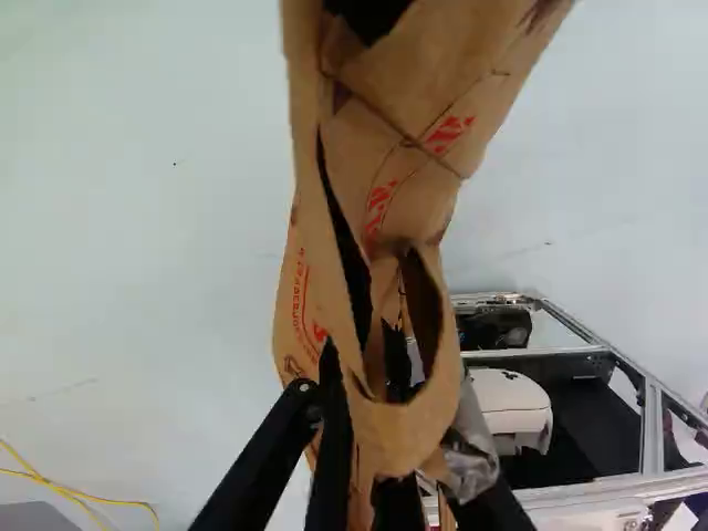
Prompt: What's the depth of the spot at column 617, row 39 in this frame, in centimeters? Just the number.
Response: 56.9

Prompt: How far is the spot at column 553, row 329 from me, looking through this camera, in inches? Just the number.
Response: 31.3

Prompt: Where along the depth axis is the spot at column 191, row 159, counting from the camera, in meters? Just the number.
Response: 0.657

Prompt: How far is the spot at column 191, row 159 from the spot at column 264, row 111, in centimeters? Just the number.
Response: 22.3

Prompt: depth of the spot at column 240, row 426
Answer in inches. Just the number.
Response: 38.9

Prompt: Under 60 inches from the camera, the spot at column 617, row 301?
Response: Yes.

